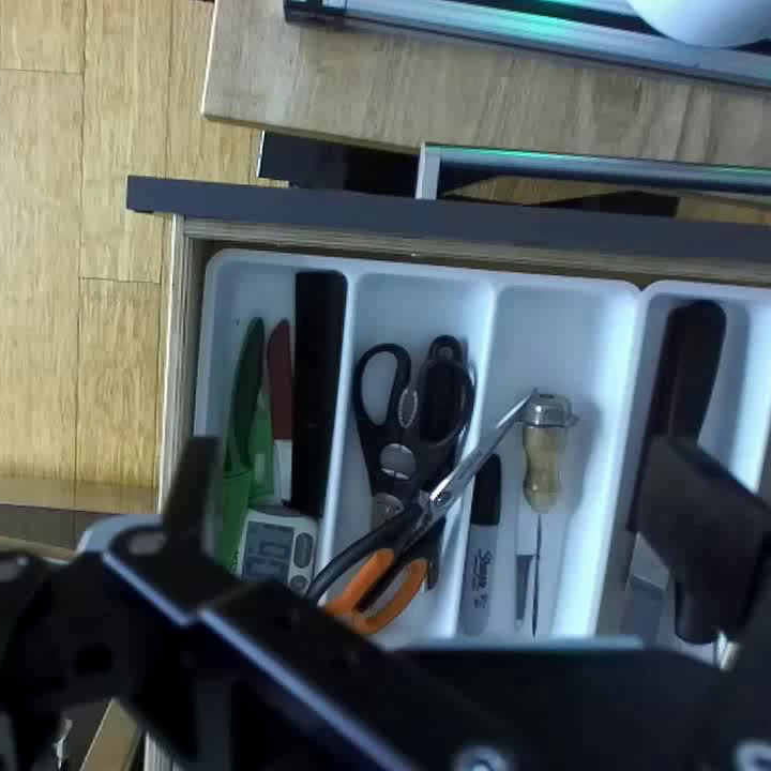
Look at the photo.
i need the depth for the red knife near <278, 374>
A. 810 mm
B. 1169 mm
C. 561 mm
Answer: C
